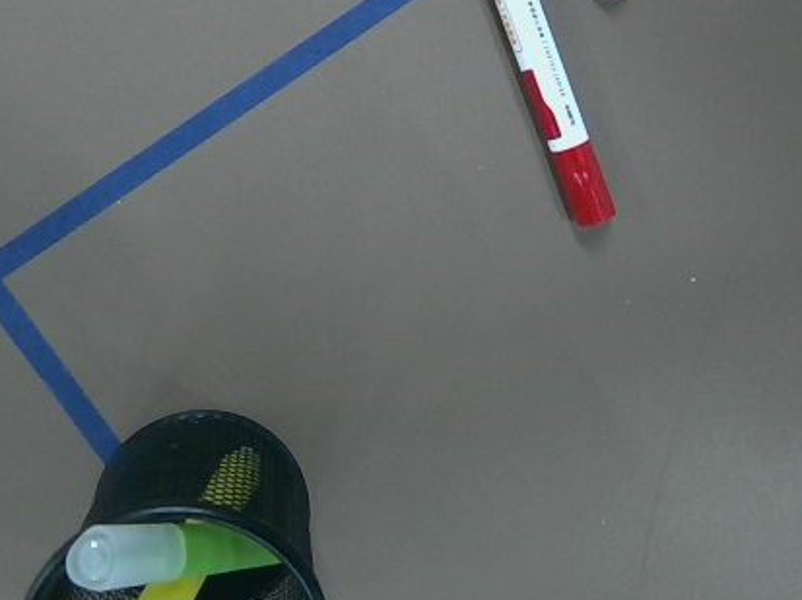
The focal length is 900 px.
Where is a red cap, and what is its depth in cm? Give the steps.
Pixel: (575, 166)
Endpoints: (570, 149), (597, 224)
Apparent size = √((597 − 570)² + (224 − 149)²) = 80 px
Actual size ≈ 3.0 cm
Depth = focal length × actual size ÷ apparent size = 900 × 3.0 ÷ 80 = 33.8 cm
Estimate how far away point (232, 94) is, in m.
0.334
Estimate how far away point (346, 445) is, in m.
0.348
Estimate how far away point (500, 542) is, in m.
0.356
